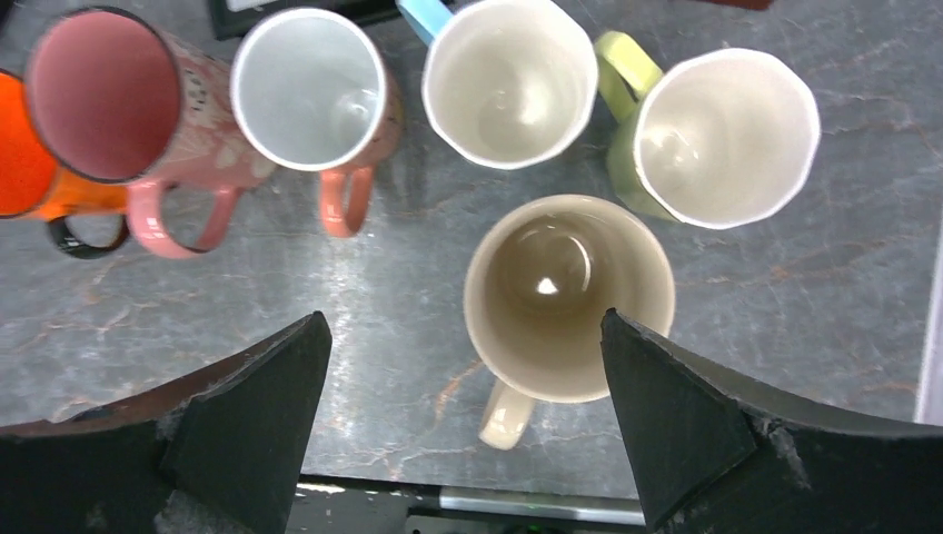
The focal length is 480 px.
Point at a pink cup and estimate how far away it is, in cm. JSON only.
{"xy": [136, 125], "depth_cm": 30.3}
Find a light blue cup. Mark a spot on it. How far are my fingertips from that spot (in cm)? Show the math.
Where the fingertips would meet: at (463, 322), depth: about 15.0 cm
Light blue cup: at (512, 69), depth: about 30.5 cm
Ahead = object depth - fingertip depth = 30.5 - 15.0 = 15.5 cm
Right of the fingertips: about 2.9 cm
Down from the fingertips: about -14.3 cm
Distance = sqrt(ahead^2 + right^2 + down^2) = sqrt(15.5^2 + 2.9^2 + (-14.3)^2) = 21.3 cm
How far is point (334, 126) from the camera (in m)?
0.348
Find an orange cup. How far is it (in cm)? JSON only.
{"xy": [53, 189], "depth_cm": 28.5}
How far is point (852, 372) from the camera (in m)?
0.337
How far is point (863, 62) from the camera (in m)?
0.316
